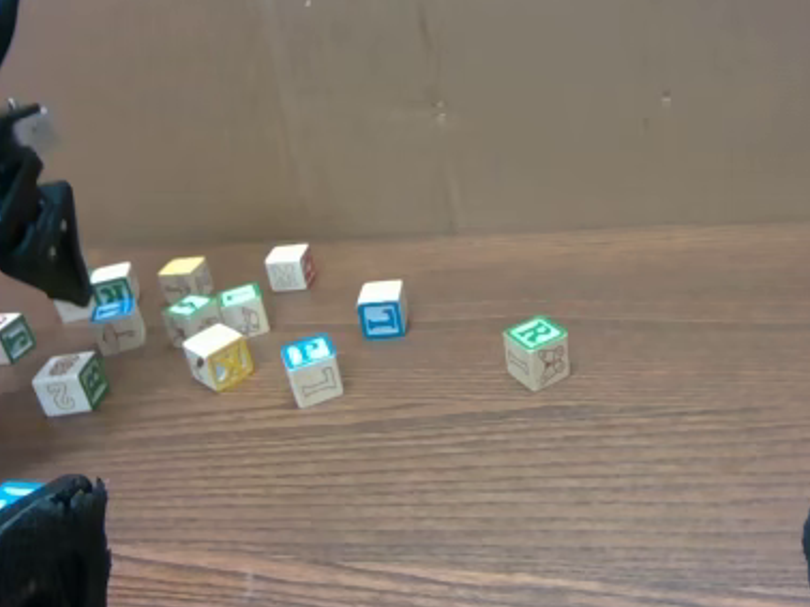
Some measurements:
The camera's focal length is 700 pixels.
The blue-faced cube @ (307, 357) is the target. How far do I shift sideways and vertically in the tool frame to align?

The in-plane displacement from the gripper axis to the blue-faced cube @ (307, 357) amounts to 11 cm left and 16 cm down.

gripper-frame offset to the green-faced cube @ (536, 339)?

You'd move 3 cm right, 14 cm down and 29 cm forward.

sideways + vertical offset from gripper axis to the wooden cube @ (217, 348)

In the end effector's frame, pointing the fingers straight at the wooden cube @ (217, 348) calls for a shift of 17 cm left and 17 cm down.

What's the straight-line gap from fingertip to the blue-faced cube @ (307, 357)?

It measures 36 cm.

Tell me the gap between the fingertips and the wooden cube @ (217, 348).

That's about 40 cm.

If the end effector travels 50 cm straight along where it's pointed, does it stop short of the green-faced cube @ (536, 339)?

no

